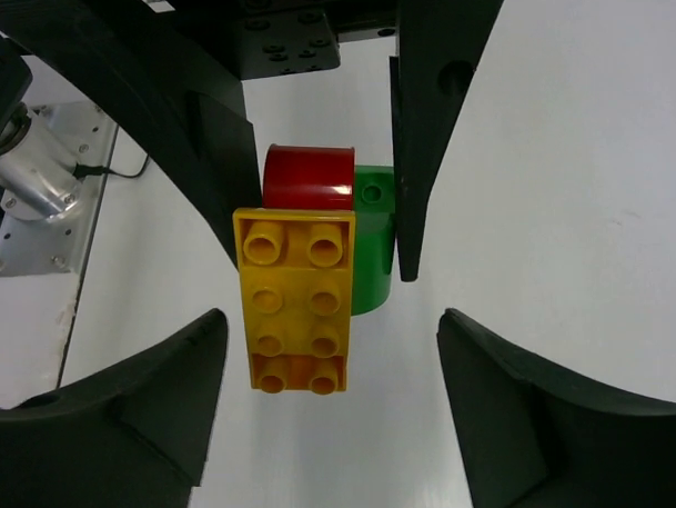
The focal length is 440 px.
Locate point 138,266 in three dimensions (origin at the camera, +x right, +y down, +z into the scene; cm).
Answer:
(-17.8, 1.1, 38.7)

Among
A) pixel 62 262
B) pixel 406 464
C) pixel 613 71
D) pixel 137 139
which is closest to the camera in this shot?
pixel 137 139

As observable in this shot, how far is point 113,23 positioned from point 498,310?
0.318 metres

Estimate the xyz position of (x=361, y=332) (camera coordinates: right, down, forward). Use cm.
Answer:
(1.8, 6.2, 34.3)

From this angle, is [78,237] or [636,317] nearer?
[636,317]

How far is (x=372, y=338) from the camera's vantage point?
1.118 feet

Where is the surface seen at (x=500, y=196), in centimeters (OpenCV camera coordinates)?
(14.3, -5.1, 38.3)

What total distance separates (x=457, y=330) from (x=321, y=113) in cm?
35.8

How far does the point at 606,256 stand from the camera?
351 millimetres

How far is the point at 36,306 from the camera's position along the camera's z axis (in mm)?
374

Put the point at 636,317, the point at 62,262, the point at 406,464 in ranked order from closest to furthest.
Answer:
1. the point at 406,464
2. the point at 636,317
3. the point at 62,262

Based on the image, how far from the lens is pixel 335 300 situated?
0.416ft

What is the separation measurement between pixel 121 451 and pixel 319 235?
6.6 centimetres

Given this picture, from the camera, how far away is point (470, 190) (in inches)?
15.28

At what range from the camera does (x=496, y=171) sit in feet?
1.292

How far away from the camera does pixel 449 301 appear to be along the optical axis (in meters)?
0.347

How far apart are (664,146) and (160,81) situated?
444 mm

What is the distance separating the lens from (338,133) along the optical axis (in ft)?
1.408

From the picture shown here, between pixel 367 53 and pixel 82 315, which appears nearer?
pixel 82 315

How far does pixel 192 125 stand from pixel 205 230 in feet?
0.950

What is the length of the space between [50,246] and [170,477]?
37.8cm

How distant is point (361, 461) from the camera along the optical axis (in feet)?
0.998
